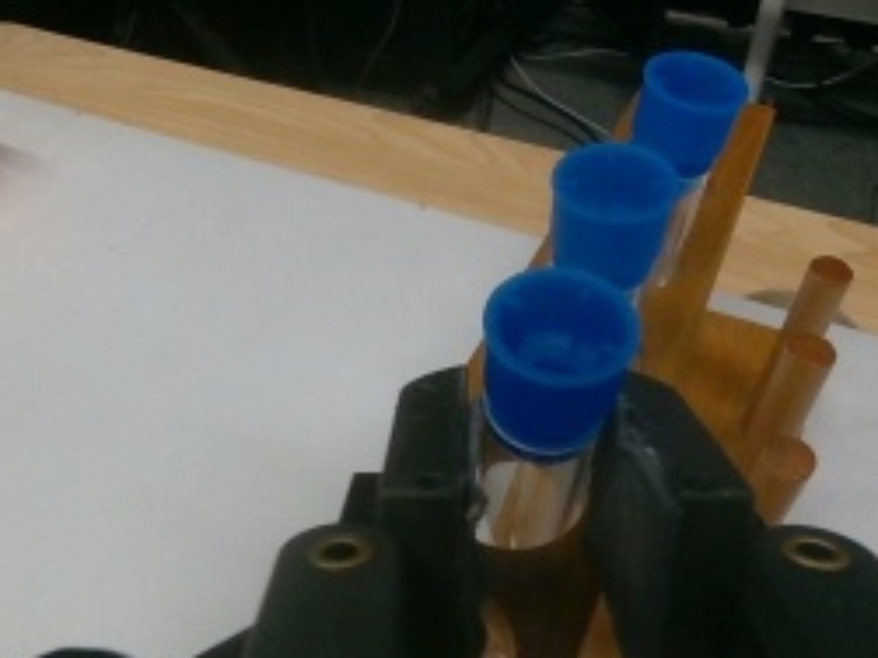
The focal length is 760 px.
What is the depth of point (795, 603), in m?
0.062
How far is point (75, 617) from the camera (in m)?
0.194
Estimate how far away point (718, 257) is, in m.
0.152
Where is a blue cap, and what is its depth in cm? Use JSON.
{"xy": [557, 316], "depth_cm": 7.5}
